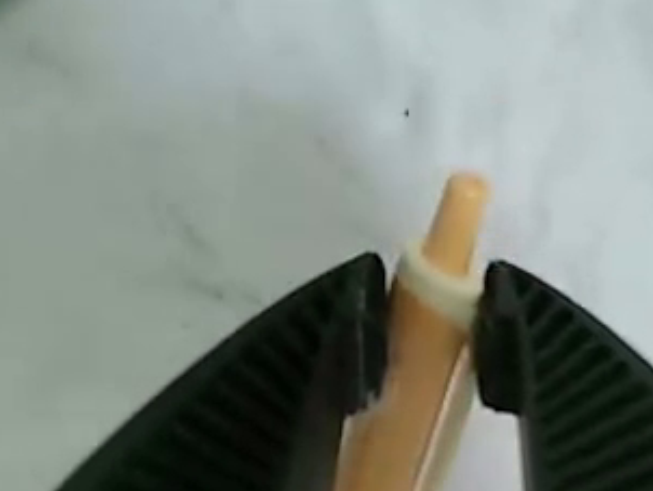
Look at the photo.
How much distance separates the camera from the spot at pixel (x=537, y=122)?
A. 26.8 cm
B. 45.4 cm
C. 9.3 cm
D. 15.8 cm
D
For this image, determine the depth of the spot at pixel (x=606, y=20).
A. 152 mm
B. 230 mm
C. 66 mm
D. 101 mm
A
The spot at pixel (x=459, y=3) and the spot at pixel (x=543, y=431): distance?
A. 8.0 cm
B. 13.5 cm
A
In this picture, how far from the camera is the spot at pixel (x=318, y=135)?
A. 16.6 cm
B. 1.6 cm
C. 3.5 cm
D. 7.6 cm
A
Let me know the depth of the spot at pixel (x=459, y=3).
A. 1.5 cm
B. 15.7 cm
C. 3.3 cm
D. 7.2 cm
B
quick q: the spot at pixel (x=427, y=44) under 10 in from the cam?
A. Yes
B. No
A
